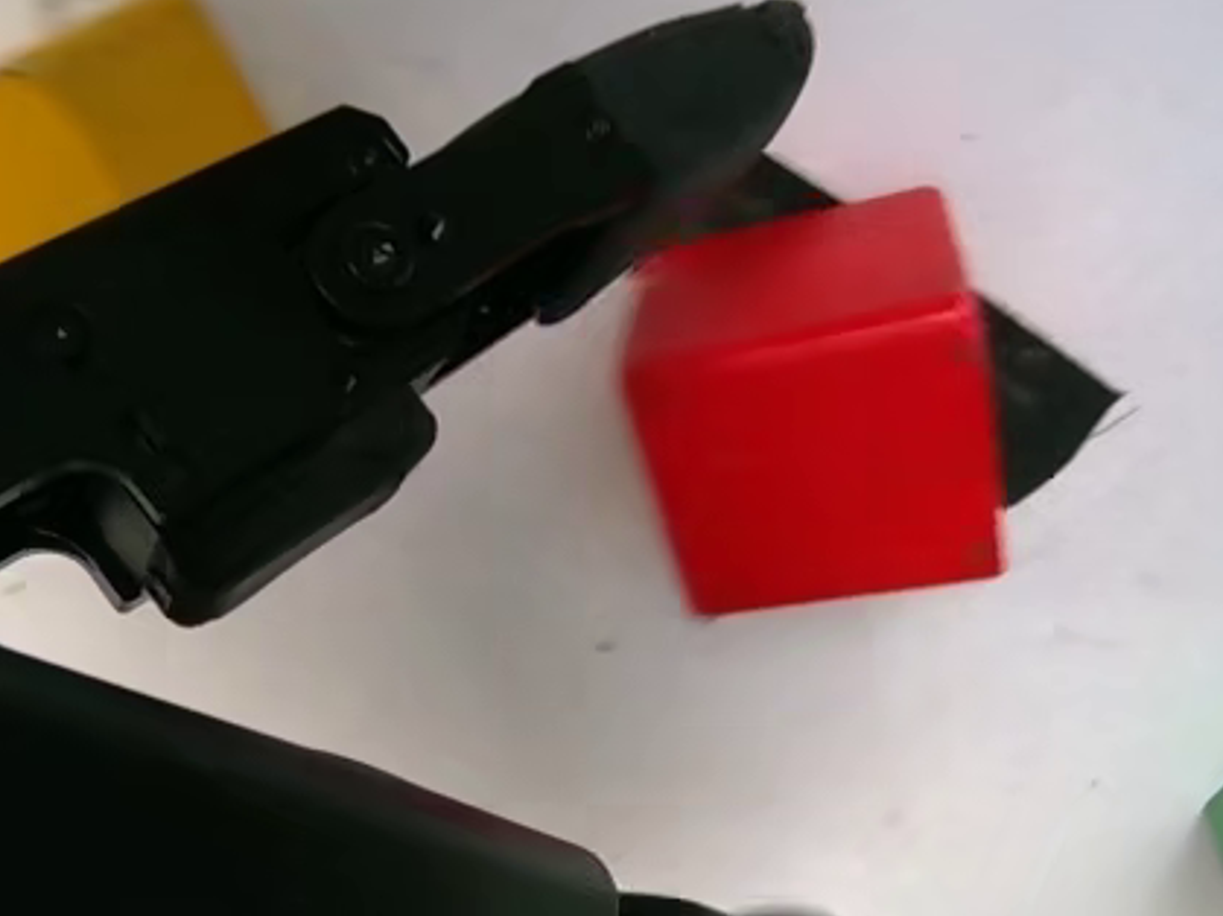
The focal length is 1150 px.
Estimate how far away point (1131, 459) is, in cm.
20.6
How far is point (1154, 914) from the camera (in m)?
0.281
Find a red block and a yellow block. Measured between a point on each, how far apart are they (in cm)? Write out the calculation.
Red block: pixel (807, 383), depth ≈ 15.0 cm
Yellow block: pixel (132, 97), depth ≈ 16.1 cm
Gap across the image ≈ 10.1 cm
Depth gap = 16.1 - 15.0 = 1.1 cm
Straight-line distance = √(gap across the image² + depth gap²) = √(10.1² + 1.1²) = 10.2 cm
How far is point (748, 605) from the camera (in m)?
0.178
